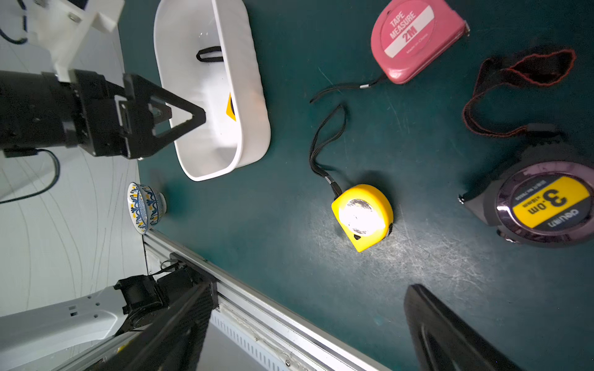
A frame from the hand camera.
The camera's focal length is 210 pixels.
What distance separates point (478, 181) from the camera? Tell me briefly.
Depth: 7.0 inches.
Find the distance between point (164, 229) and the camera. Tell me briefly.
22.3 inches or so.
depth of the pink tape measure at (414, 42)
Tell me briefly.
It's 6.8 inches away.
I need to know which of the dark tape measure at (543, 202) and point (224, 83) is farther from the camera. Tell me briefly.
Point (224, 83).
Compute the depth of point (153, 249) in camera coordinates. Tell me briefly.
Depth: 24.7 inches.
